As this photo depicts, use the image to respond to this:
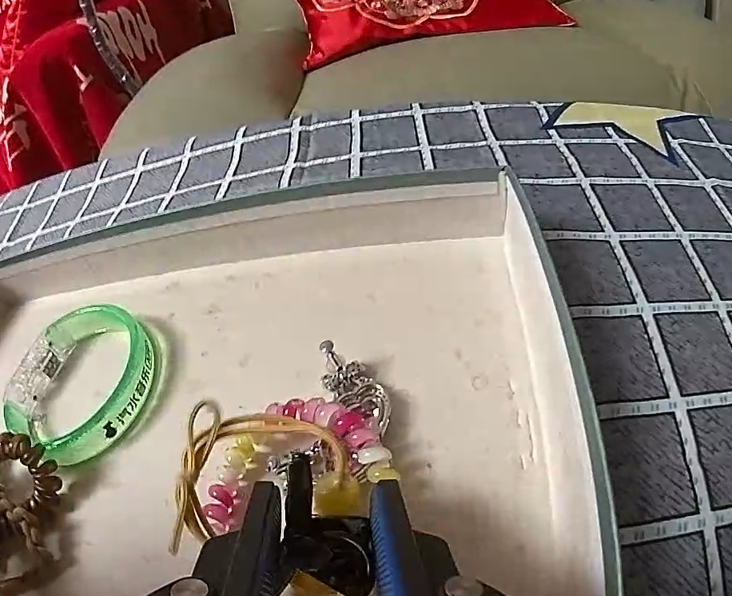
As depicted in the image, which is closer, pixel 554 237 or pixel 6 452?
pixel 6 452

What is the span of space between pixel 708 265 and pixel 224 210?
0.715 feet

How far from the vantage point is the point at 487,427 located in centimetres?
15.1

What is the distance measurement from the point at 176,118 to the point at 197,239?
1.300 feet

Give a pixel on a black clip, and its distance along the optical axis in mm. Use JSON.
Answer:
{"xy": [324, 545], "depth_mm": 106}

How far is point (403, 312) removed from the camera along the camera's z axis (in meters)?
0.188

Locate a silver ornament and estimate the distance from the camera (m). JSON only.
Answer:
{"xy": [360, 385], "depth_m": 0.157}

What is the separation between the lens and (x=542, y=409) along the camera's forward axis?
0.491 ft

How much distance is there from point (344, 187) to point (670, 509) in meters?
0.168

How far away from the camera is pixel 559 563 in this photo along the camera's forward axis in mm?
117

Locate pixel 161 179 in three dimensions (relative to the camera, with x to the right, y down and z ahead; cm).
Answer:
(-13.6, -8.4, 30.7)

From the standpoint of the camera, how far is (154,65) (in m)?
0.921

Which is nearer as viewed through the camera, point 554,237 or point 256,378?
point 256,378

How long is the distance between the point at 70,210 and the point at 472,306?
29.4 centimetres

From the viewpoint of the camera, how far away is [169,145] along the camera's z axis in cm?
33.1

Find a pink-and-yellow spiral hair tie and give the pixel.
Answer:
[312, 453]

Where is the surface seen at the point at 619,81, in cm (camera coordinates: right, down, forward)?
(30.6, -27.0, 49.6)

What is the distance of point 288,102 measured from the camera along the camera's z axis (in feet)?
1.892

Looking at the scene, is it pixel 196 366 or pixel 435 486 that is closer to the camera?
pixel 435 486

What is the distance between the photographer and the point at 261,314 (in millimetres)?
196
